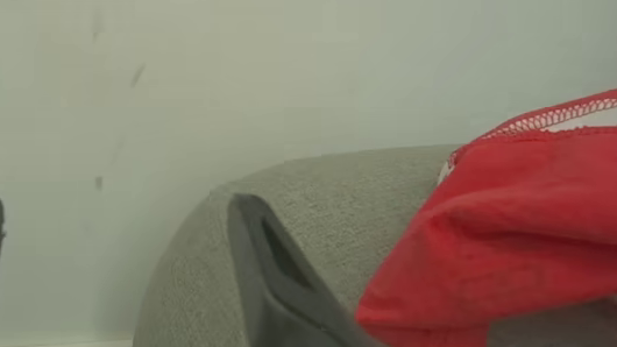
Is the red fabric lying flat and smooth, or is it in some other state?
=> Bunched up and creased
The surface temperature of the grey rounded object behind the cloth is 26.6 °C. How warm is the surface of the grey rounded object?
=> 26.6 °C
Please tell me whether the spot at column 493, row 275 or the spot at column 486, row 182 is farther from the camera.
=> The spot at column 486, row 182.
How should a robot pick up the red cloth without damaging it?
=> Pinch a loose fold gently and lift it slowly so the stitching doesn't snag or pull.
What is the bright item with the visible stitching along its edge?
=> It is a piece of red fabric, probably a garment, with a stitched seam.
